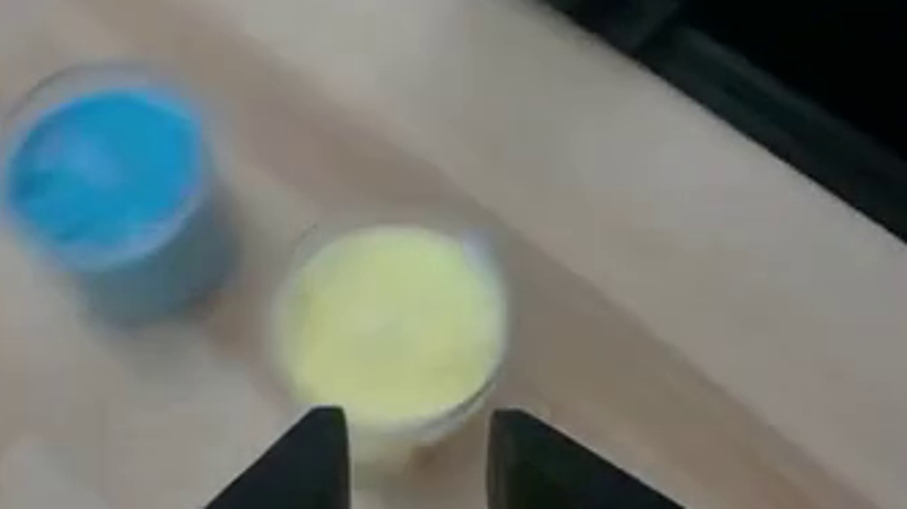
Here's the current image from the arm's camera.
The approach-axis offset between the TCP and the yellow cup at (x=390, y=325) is 2.9 inches.
